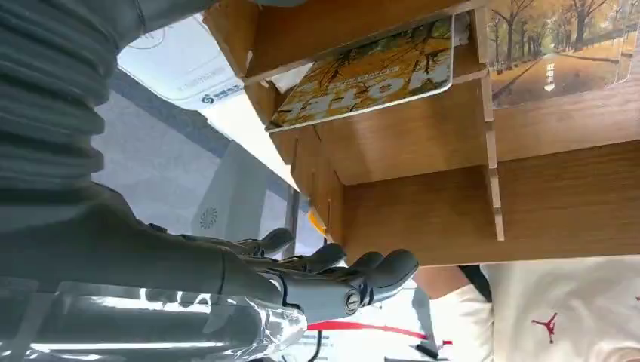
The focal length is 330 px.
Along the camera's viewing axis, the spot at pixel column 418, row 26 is 0.117 m out.
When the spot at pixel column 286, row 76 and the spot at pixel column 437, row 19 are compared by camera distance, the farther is the spot at pixel column 286, row 76.
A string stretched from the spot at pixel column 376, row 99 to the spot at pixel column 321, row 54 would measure 0.055 m.
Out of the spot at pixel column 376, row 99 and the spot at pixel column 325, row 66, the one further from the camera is the spot at pixel column 325, row 66.
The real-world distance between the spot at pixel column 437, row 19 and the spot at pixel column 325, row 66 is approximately 0.043 m.
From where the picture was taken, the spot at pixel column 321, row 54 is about 0.132 m away.
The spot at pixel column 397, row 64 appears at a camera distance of 0.099 m.
